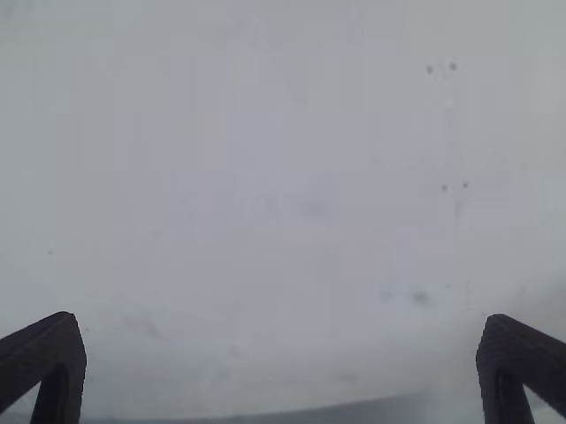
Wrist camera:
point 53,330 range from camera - 8.5 centimeters
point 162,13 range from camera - 36.3 centimeters
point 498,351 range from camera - 9.0 centimeters
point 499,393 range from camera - 8.8 centimeters
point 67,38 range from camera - 36.2 centimeters
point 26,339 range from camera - 7.4 centimeters
